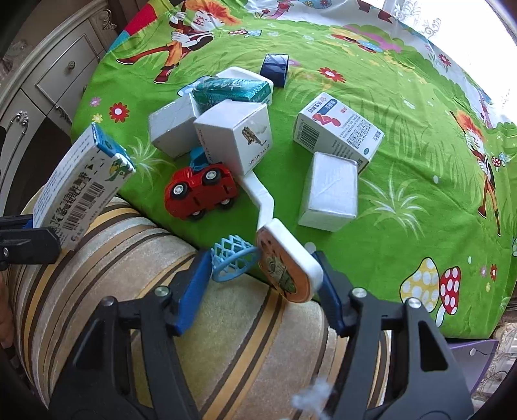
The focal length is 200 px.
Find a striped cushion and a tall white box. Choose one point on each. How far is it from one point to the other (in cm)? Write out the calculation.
Striped cushion: pixel (252, 347), depth ≈ 8.8 cm
Tall white box: pixel (234, 131), depth ≈ 11.7 cm
Gap across the image ≈ 12.4 cm
Depth gap = 11.7 − 8.8 = 2.9 cm
Straight-line distance = √(gap across the image² + depth gap²) = √(12.4² + 2.9²) = 12.7 cm
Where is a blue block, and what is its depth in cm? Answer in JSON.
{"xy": [275, 66], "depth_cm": 18.8}
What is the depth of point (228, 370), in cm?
7.4
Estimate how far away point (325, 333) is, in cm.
10.3
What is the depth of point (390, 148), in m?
0.180
